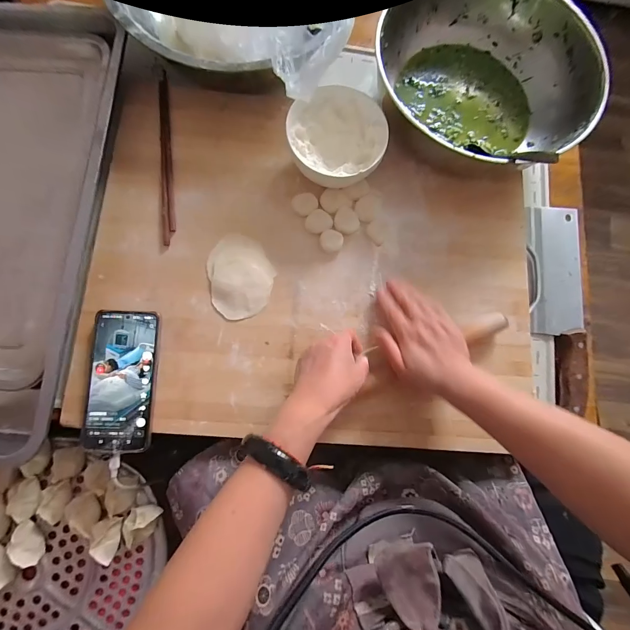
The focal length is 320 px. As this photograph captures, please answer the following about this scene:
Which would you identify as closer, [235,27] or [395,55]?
[235,27]

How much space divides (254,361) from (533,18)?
2.109ft

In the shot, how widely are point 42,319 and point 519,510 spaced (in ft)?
2.105

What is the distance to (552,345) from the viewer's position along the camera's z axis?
45.2cm

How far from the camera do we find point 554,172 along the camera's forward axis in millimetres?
515

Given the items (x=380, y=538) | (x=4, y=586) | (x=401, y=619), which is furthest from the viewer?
(x=4, y=586)

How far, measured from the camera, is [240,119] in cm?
46.1

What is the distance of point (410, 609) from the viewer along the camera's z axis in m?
0.259

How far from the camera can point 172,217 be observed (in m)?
0.425

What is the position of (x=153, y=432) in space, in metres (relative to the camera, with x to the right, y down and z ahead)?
(-0.192, 0.140, 0.378)

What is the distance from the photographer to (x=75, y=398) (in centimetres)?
38.0

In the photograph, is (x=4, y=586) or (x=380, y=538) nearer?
(x=380, y=538)

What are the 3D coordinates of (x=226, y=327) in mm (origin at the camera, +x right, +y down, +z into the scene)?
(-113, 16, 405)

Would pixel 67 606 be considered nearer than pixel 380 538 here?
No

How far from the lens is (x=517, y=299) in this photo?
443 mm

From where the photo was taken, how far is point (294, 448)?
27.3 cm

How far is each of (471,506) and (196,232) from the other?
19.13 inches

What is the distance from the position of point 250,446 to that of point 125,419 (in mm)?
190

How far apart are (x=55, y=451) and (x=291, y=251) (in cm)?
41.3

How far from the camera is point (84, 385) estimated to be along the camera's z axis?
0.380 meters

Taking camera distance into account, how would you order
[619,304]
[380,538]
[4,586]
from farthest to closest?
[619,304], [4,586], [380,538]

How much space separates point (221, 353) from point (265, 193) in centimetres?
22.6

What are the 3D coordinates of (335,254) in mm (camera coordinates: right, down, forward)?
(27, -81, 431)
